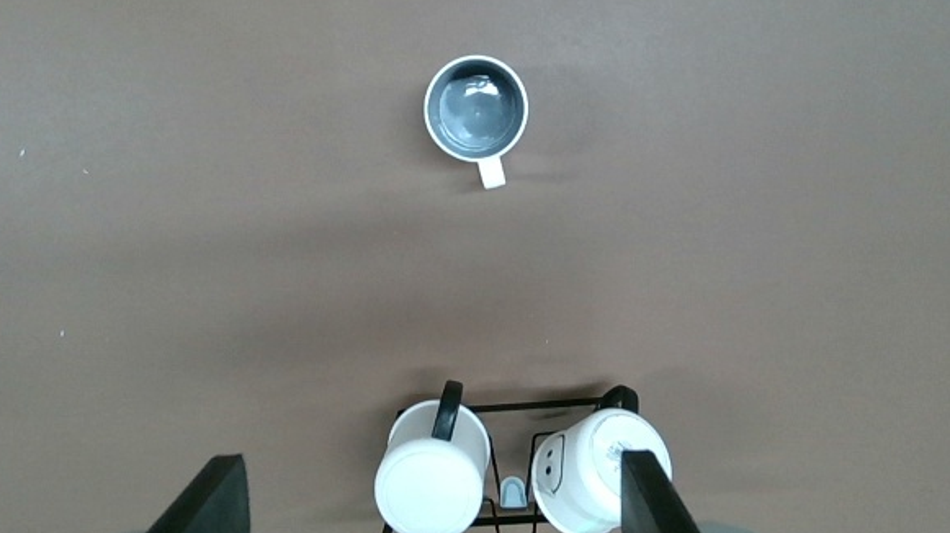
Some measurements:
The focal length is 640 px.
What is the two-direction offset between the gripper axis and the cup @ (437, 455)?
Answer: 0.017 metres left and 0.152 metres down
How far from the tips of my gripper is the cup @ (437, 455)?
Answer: 0.352 metres
